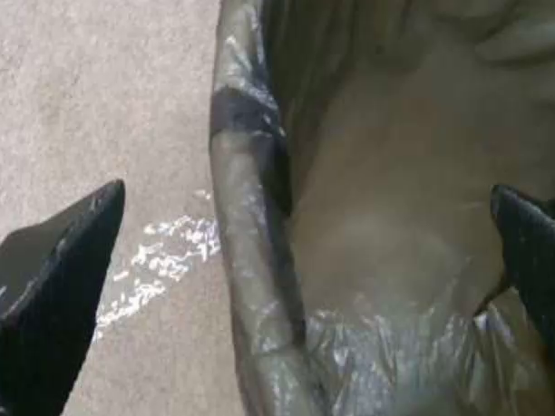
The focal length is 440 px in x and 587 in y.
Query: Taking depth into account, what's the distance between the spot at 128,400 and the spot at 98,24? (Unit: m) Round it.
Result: 0.29 metres
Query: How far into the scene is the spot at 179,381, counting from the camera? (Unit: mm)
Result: 378 millimetres
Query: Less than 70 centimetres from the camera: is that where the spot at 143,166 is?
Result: yes
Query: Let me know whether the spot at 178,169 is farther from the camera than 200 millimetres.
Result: yes
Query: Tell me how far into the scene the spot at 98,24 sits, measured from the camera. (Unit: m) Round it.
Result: 0.46 metres
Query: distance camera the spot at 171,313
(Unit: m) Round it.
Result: 0.39 metres
